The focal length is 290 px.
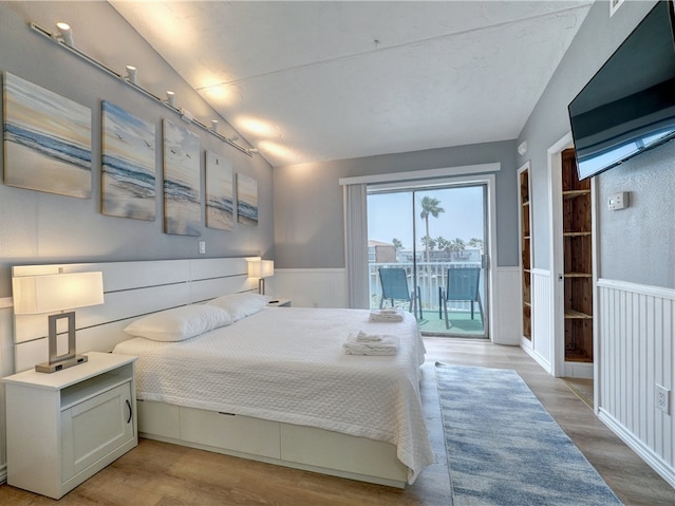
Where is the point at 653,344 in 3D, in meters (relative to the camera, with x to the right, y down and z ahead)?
(1.76, 0.51, 1.64)

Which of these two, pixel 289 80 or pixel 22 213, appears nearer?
pixel 22 213

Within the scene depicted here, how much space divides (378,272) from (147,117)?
11.4ft

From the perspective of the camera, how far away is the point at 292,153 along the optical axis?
424 centimetres

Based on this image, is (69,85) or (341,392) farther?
(69,85)

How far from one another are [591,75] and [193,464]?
3.75 meters

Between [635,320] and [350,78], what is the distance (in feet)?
9.58

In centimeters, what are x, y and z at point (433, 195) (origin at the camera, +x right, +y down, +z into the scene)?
(141, -84, 433)

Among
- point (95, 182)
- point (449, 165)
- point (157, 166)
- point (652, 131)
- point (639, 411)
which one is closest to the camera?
point (652, 131)

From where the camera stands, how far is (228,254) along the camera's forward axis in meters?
3.53

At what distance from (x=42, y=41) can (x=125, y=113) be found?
545mm

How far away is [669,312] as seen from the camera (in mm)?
1515

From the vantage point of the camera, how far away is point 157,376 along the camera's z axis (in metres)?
1.89

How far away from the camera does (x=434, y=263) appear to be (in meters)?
4.41

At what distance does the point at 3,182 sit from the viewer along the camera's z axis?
5.28 feet

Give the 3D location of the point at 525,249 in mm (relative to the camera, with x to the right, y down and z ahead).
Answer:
(2357, -40, 3692)

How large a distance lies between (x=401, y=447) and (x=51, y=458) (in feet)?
5.73

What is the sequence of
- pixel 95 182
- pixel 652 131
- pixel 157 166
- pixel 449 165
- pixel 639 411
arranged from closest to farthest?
pixel 652 131, pixel 639 411, pixel 95 182, pixel 157 166, pixel 449 165

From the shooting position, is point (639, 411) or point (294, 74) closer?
point (639, 411)

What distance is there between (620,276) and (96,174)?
3637mm

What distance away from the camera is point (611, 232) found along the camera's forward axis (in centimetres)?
199

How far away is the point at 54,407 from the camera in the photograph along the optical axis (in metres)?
1.46

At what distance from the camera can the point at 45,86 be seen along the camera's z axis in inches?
71.7
